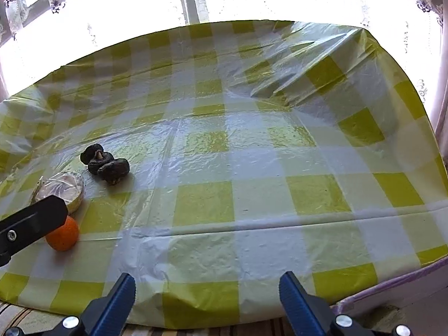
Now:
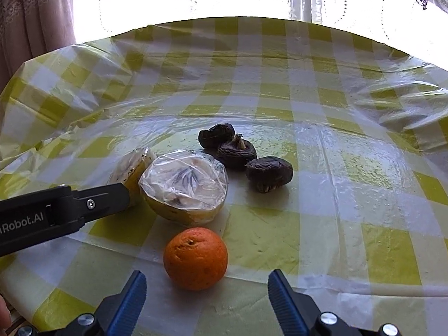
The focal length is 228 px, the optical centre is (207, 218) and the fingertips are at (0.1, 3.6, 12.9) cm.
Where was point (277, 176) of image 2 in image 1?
[111, 172]
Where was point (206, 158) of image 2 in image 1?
[73, 173]
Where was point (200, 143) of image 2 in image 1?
[82, 162]
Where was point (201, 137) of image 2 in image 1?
[81, 158]
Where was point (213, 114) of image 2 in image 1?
[102, 135]
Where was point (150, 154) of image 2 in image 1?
[42, 180]
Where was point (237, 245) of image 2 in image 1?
[89, 221]
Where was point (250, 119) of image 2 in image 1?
[126, 131]
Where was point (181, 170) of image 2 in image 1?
[56, 185]
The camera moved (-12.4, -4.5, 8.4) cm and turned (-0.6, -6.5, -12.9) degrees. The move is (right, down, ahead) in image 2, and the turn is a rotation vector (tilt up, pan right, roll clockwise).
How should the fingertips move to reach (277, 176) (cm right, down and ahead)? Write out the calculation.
Match in image 1: (111, 172)
Lens distortion: too large to triangulate
Depth by eye ≈ 17.2 cm
Right of the camera ≈ 5.6 cm
Down from the camera ≈ -3.3 cm
Offset = (right, down, depth) - fingertips = (5.6, -3.3, 17.2) - (0.1, 3.6, 12.9) = (5.5, -6.9, 4.3) cm
Would the fingertips close on that exact spot? no
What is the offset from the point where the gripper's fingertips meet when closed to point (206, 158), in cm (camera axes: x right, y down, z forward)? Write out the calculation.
Match in image 1: (73, 173)
Lens distortion: too large to triangulate
Depth by eye ≈ 18.0 cm
Right of the camera ≈ -0.1 cm
Down from the camera ≈ -4.9 cm
Offset = (right, down, depth) - fingertips = (-0.1, -4.9, 18.0) - (0.1, 3.6, 12.9) = (-0.2, -8.5, 5.1) cm
Would the fingertips close on that exact spot? no
